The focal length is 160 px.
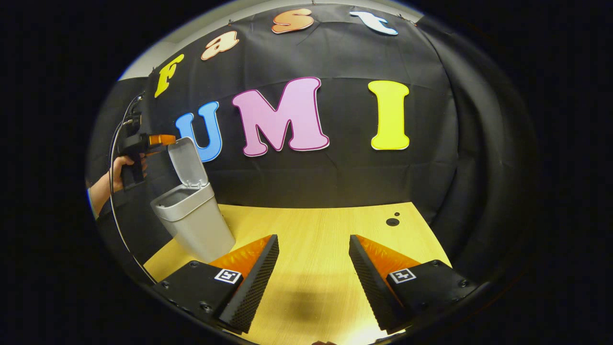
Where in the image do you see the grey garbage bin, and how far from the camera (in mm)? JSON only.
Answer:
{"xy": [193, 221], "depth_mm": 362}

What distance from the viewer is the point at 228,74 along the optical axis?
1.517 feet

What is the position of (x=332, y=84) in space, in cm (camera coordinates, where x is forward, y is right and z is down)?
(46.0, 8.9, -38.5)

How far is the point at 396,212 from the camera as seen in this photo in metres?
0.595

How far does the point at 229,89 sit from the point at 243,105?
0.129 meters

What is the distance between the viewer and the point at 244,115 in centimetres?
54.2

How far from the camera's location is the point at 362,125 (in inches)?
20.23

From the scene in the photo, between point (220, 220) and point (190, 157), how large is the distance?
0.280 m

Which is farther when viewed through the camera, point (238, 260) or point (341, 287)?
point (341, 287)

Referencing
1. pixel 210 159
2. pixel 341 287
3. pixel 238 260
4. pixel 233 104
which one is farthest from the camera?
pixel 210 159

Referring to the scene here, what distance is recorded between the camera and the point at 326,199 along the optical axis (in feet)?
2.247

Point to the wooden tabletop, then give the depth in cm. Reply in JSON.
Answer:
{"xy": [325, 225], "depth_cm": 59.3}

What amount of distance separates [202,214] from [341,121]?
0.604 m

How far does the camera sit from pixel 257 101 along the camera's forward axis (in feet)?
1.677

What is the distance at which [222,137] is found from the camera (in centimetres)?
60.0

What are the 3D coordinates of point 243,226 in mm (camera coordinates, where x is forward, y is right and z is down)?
(636, -301, 257)

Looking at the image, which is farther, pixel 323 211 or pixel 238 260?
pixel 323 211

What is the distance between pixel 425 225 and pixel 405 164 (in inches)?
12.16

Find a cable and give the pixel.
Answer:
(112,204)

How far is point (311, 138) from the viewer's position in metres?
0.558
